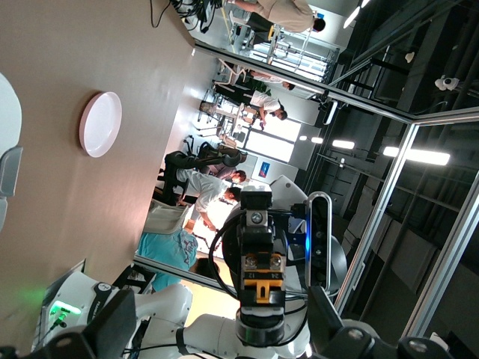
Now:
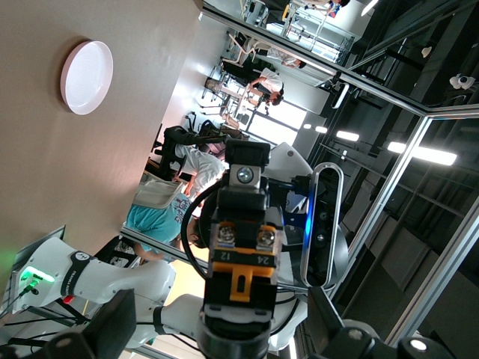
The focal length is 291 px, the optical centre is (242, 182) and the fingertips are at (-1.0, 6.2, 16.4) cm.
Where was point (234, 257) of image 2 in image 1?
[257, 275]
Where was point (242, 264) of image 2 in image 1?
[262, 279]
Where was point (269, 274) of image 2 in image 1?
[279, 284]
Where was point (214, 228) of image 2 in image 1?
[242, 258]
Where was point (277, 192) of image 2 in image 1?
[280, 219]
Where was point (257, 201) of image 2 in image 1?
[267, 237]
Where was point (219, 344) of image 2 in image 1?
[252, 332]
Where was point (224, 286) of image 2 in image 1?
[252, 294]
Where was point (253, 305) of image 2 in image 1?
[271, 304]
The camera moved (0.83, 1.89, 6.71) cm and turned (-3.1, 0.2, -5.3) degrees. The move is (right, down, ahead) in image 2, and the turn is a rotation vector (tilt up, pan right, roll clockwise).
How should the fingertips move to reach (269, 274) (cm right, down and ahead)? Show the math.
Match in image 1: (279, 284)
Lens distortion: small
With the camera's turn undone = (279, 284) rotated by (3.1, -0.2, 5.3) degrees = (269, 269)
Disparity in y = 269 - 274 = -5 px, too small to triangulate
Depth by eye ~ 16.5 cm
Right of the camera = (x - centre x) * depth / focal length = (269 - 242) * 16.5 / 291 = 1.5 cm
Down from the camera = (y - centre y) * depth / focal length = (274 - 182) * 16.5 / 291 = 5.2 cm
Offset = (right, down, depth) - fingertips = (1.5, 5.2, 16.5) - (-1.0, 6.2, 16.4) = (2.5, -1.0, 0.1) cm
Between the fingers? maybe
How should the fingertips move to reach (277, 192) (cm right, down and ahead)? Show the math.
Match in image 1: (280, 219)
Lens distortion: small
With the camera's turn undone = (280, 219) rotated by (3.1, -0.2, 5.3) degrees = (276, 206)
Disparity in y = 206 - 192 = 14 px
Pixels from centre = 206 - 182 = 24 px
Depth = (focal length * move down - pixels from centre * move ahead) / disparity = (291 * 1.89 - 24 * 6.71) / 14 = (549.99 - 161.04) / 14 = 388.95 / 14 = 27.8 cm
Right of the camera = (x - centre x) * depth / focal length = (277 - 242) * 27.8 / 291 = 3.3 cm
Down from the camera = (y - centre y) * depth / focal length = (192 - 182) * 27.8 / 291 = 1.0 cm
Offset = (right, down, depth) - fingertips = (3.3, 1.0, 27.8) - (-1.0, 6.2, 16.4) = (4.3, -5.2, 11.4) cm
Between the fingers? no
